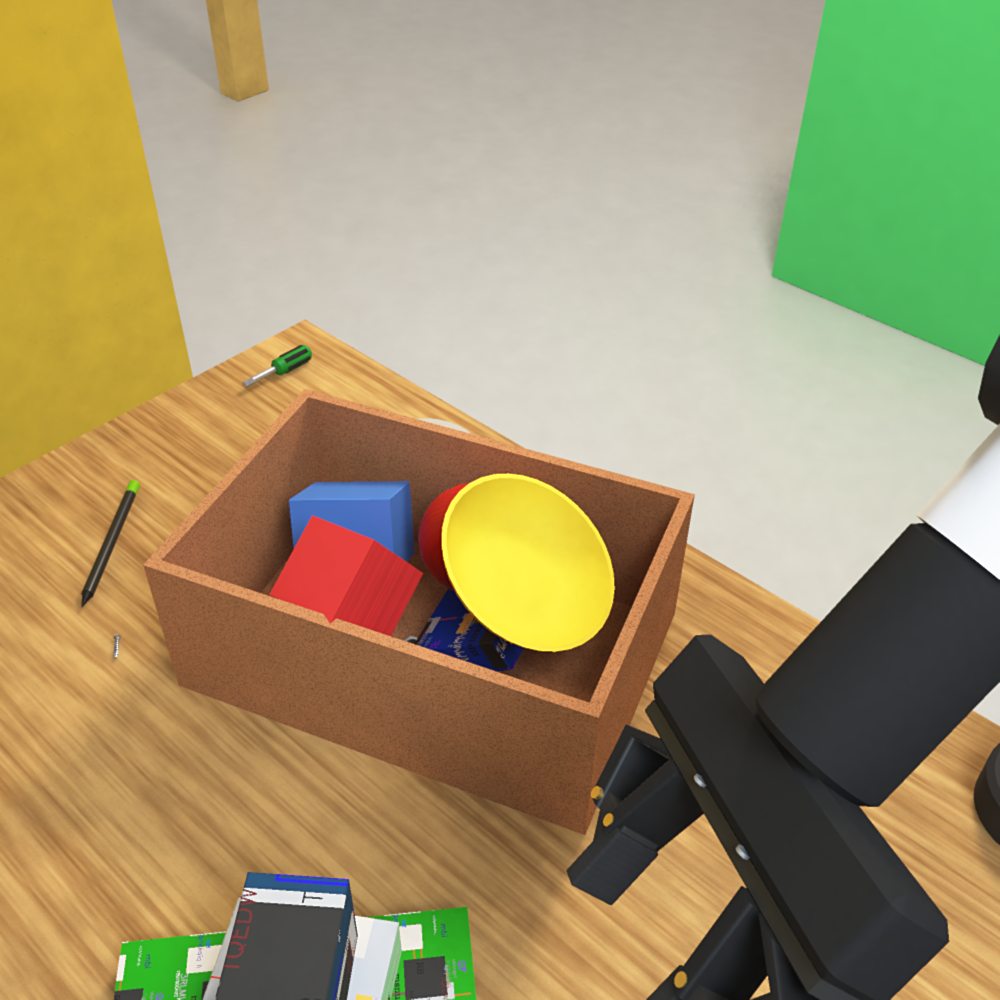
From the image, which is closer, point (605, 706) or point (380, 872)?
point (605, 706)

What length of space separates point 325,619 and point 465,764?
0.423 ft

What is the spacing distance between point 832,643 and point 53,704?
23.81 inches

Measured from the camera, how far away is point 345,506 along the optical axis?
775 millimetres

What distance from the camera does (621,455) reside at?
1.981 metres

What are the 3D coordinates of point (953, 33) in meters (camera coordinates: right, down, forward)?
(0.777, -0.800, 1.917)

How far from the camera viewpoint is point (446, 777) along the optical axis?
717mm

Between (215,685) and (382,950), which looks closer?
(382,950)

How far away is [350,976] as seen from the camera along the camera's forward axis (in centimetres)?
57.0

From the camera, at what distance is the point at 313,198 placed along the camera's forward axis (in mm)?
2682

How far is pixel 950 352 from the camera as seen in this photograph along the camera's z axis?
222.6 cm

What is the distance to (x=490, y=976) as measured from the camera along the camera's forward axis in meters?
0.629

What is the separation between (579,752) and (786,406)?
156.2cm

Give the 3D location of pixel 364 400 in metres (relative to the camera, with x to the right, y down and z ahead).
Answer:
(-0.124, -0.091, 1.023)

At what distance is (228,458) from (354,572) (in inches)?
13.13

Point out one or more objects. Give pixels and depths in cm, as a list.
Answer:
- cube (347,577): 67.2 cm
- bowl (527,562): 73.0 cm

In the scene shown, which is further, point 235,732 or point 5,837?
point 235,732

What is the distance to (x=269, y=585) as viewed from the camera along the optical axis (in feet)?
2.777
